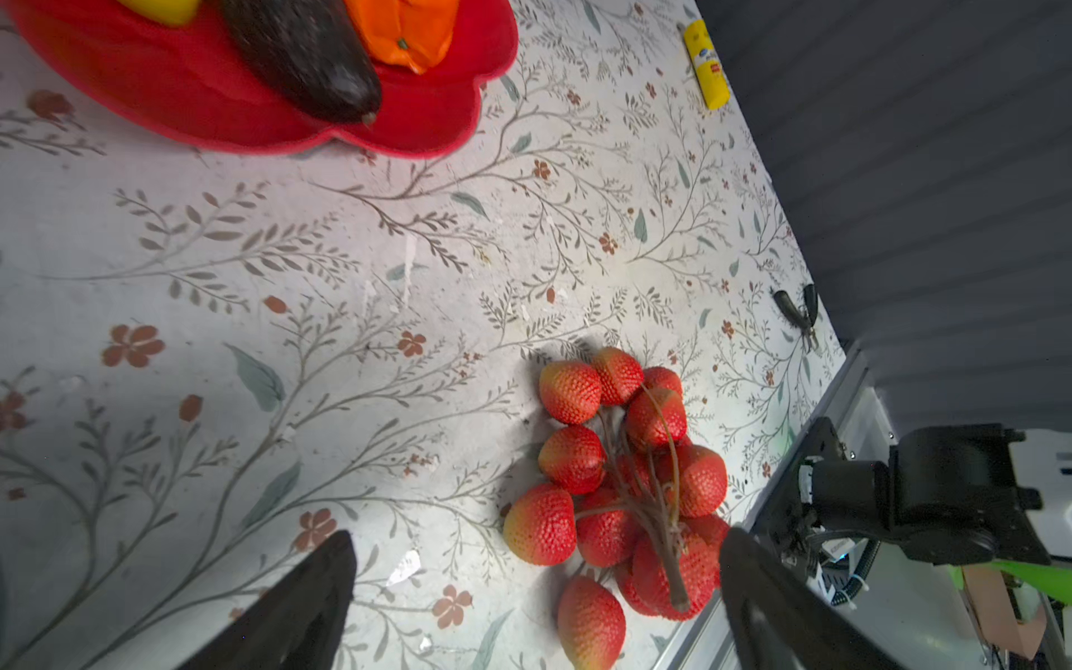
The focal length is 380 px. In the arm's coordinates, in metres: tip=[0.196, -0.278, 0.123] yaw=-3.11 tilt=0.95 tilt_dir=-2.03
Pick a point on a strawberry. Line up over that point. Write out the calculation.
Strawberry: pixel (589, 608)
Going straight down, the gripper lands at: (412, 511)
Gap right in the image ~ 0.087 m
Gap up in the image ~ -0.045 m
Image right, in the arm's axes = (cos(yaw), sin(yaw)) = (cos(-3.11), sin(-3.11)) = (-1.000, -0.032)
Image up, in the arm's axes = (-sin(yaw), cos(yaw)) = (0.032, -1.000)
Move = gap right * image right + gap up * image up = 0.087 * (-1.000, -0.032) + (-0.045) * (0.032, -1.000) = (-0.088, 0.042) m
Target = tip + move = (0.196, -0.278) + (-0.088, 0.042) = (0.108, -0.236) m
Distance to move = sqrt((-0.088)**2 + 0.042**2) = 0.098 m
Lined up before moving (within 0.02 m)? 0.098 >= 0.02, so no
